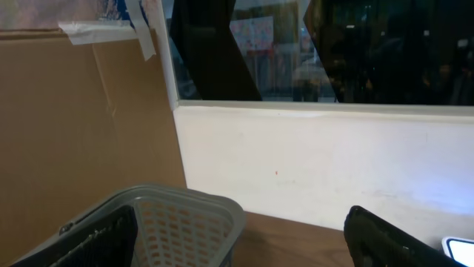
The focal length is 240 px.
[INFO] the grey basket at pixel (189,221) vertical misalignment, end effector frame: Down: 30 centimeters
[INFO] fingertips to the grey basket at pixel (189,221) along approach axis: 29 centimeters
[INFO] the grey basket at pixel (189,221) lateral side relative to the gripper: Left
